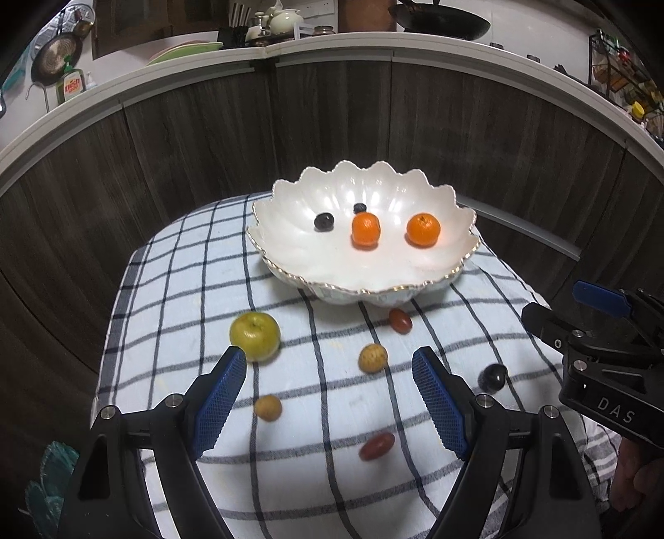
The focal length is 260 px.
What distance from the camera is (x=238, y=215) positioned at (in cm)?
41.9

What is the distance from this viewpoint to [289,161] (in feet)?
2.48

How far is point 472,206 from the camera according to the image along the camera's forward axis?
0.55 metres

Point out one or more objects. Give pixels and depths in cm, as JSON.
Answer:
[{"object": "cloth", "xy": [174, 299], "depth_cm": 29.0}, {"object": "dark plum", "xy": [493, 377], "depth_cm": 18.5}, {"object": "dark wood counter wall", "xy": [208, 137], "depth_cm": 52.2}, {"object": "green apple", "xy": [254, 336], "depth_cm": 21.1}, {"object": "white scalloped bowl", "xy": [291, 232], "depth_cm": 35.3}]

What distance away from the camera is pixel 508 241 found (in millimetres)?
539

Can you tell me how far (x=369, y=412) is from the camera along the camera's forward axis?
0.20m

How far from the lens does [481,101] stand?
0.36 meters

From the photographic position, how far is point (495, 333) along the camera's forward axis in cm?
23.3

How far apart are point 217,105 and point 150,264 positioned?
45.3cm

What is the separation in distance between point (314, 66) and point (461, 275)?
0.62m

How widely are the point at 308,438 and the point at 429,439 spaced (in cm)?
10.1

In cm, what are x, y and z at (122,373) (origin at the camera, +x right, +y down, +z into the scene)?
(-24.0, 10.7, 21.0)

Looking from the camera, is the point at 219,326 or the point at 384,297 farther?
the point at 219,326

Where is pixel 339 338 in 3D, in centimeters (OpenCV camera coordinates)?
(1.1, 5.7, 25.1)

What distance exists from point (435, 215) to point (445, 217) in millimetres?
19

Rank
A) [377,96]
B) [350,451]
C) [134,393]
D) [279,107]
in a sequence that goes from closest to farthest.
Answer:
[350,451], [134,393], [377,96], [279,107]

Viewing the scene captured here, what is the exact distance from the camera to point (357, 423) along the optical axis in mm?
189

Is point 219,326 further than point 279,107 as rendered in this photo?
No
